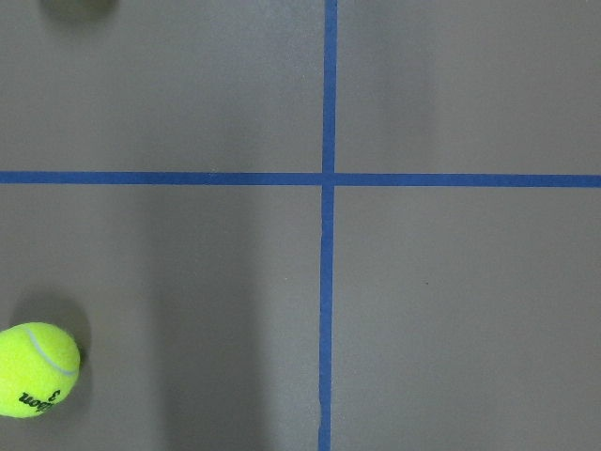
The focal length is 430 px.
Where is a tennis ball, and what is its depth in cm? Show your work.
Pixel: (38, 352)
Edges: (39, 322), (39, 414)
Size in pixels = 414 - 322 = 92 px
True size ≈ 6.6 cm
Depth = focal length · true size / size in pixels = 430 · 6.6 / 92 = 30.8 cm
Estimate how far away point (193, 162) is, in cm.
35.4
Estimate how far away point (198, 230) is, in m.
0.356
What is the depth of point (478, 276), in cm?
35.4
